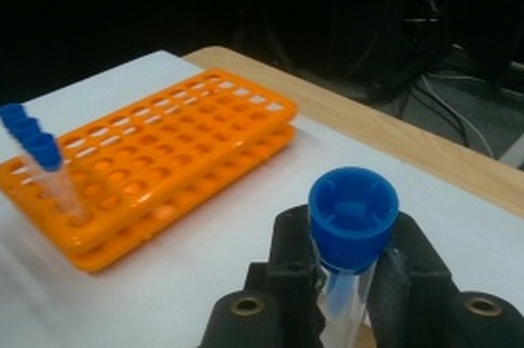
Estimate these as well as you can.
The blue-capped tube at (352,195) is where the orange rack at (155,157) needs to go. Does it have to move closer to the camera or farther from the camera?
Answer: closer
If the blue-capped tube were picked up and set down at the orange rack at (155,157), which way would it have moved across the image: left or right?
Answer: left
